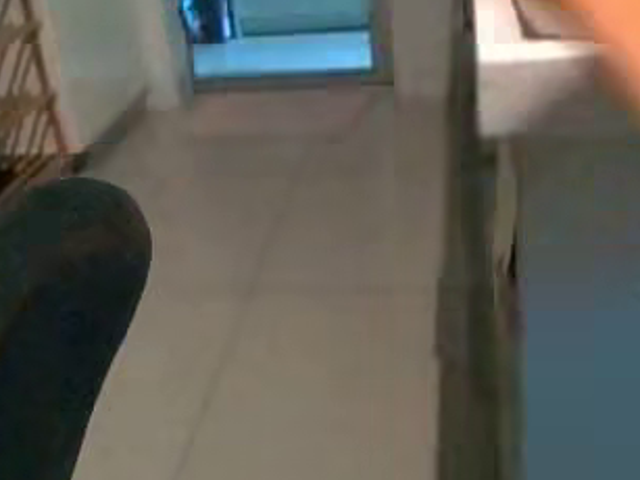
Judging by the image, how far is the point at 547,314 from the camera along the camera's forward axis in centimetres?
44.2

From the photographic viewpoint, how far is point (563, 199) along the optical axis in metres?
0.402

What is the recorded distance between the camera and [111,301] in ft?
0.307

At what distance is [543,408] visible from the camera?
479 mm

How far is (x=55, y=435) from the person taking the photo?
80mm

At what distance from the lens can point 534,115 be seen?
371 mm

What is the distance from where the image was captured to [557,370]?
46.1 cm
